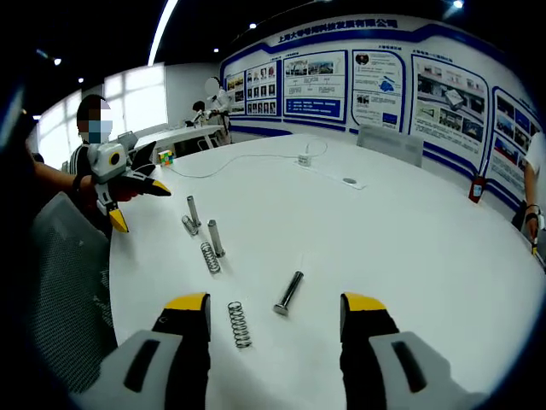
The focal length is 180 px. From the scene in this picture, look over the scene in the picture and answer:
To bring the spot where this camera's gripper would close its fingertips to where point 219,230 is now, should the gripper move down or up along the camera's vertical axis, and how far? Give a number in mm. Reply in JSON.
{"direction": "up", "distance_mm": 29}

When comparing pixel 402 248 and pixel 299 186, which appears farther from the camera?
pixel 299 186

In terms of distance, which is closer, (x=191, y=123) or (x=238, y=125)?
(x=191, y=123)

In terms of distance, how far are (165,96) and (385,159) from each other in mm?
4533

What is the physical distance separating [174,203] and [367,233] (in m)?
0.41

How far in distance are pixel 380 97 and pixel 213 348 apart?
7.558ft

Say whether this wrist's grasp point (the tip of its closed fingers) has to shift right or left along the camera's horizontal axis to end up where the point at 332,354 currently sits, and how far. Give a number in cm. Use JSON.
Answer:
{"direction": "right", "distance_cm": 5.0}

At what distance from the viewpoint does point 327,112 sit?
6.932ft

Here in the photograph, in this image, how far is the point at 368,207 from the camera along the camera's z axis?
0.35 m

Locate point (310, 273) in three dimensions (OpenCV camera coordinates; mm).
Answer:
(43, 81, 220)

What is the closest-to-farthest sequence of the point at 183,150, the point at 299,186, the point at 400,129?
the point at 299,186
the point at 400,129
the point at 183,150

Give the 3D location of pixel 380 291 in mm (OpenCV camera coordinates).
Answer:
(132, 103, 185)

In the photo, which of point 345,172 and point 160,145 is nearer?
point 345,172

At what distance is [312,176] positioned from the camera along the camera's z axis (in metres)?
0.50

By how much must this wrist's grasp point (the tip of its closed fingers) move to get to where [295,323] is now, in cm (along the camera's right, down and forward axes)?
(1.6, 5.6, 3.6)

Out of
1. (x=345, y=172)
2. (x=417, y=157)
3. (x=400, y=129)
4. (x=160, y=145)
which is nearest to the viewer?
(x=345, y=172)

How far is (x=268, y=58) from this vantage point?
7.701 ft

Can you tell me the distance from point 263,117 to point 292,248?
3416mm

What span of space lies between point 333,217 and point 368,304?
0.25 metres

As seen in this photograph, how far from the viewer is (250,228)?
0.983 ft

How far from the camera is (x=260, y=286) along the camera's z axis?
20.4 cm

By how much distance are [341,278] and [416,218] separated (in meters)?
0.27

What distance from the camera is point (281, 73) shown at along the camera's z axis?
7.635ft

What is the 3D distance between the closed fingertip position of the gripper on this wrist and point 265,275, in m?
0.10

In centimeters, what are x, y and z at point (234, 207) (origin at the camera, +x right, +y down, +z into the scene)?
(-8.5, -0.6, 35.5)

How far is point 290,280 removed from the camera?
0.692 feet

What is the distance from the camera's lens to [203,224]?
0.31 meters
